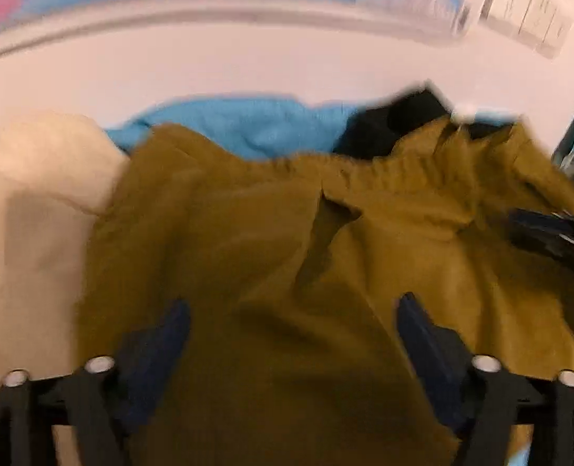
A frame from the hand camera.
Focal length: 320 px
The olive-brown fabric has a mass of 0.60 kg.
> Estimate the distance from the camera to the spot at pixel (209, 36).
approximately 21.9 centimeters
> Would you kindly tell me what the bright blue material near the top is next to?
The bright blue material is just behind the large olive-brown fabric.
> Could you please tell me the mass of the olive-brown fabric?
The olive-brown fabric has a mass of 0.60 kg.
> Which is farther from the spot the photo was taken from, the spot at pixel (183, 69) or the spot at pixel (499, 121)?
the spot at pixel (499, 121)
> Does the spot at pixel (98, 60) appear deeper in the image than the point at (248, 122)? True or false?
false
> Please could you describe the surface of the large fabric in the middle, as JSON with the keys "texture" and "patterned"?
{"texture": "rumpled with soft folds", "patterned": false}
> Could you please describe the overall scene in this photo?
A large, rumpled piece of olive-brown fabric fills most of the view, with some bright blue and black material behind it and a pale surface in the background. Dark gripper fingers with light-coloured round fasteners reach in from the bottom corners. The image is rather soft and blurry.
